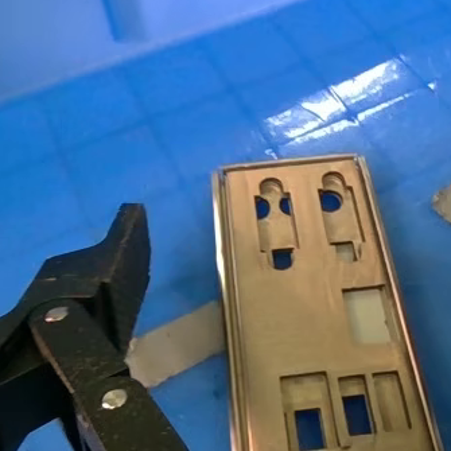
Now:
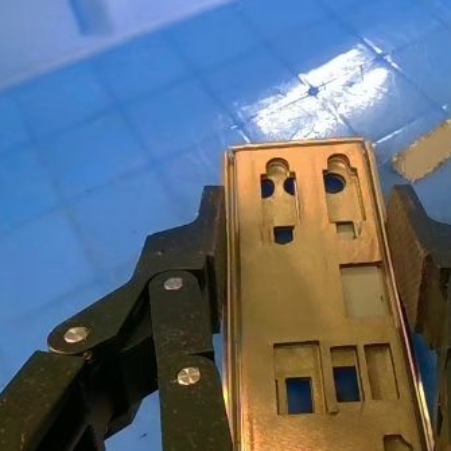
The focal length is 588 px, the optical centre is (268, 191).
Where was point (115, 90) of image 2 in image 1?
[144, 102]
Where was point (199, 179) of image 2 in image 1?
hidden
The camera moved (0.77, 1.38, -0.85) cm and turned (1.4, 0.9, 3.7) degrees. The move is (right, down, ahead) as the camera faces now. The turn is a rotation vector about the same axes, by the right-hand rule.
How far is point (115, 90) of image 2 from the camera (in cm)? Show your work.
Match in image 1: (144, 102)
Lens distortion: small
Corrected for the turn = (144, 102) rotated by (-1.4, -0.9, -3.7) degrees = (130, 125)
Disparity in y = 125 - 90 = 35 px
Pixels from centre = 125 - 191 = -66 px
Depth = (focal length × move down - pixels from centre × move ahead) / disparity = (588 × 1.38 - (-66) × (-0.85)) / 35 = (811.44 - 56.1) / 35 = 755.34 / 35 = 21.6 cm
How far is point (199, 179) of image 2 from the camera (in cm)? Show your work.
Match in image 1: hidden, so can't triangulate
Estimated depth ≈ 18.9 cm
